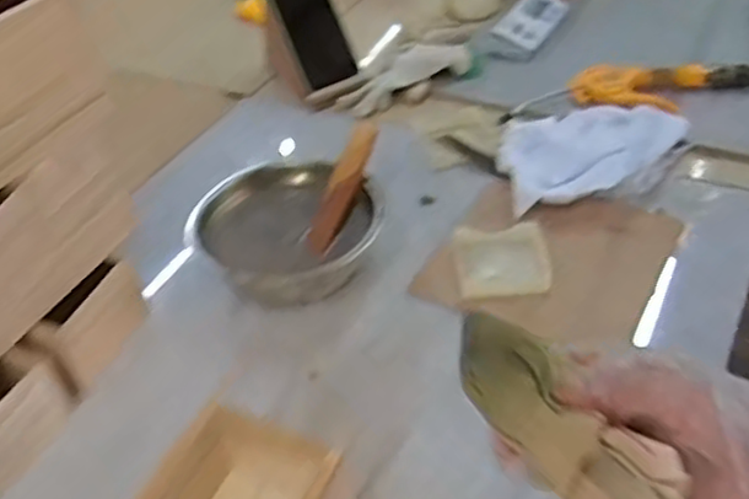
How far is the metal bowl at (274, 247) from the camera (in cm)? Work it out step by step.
Edge pixels: (185, 225), (381, 225)
Physical size ≈ 17.8 cm
Size in pixels = 381 - 185 = 196 px
Focal length ≈ 780 px
Depth = focal length * physical size / size in pixels = 780 * 17.8 / 196 = 70.8 cm
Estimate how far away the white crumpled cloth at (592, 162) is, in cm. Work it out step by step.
Edge pixels: (504, 172), (687, 120)
Physical size ≈ 18.4 cm
Size in pixels = sqrt((687 - 504)^2 + (172 - 120)^2) = 190 px
Depth = focal length * physical size / size in pixels = 780 * 18.4 / 190 = 75.5 cm
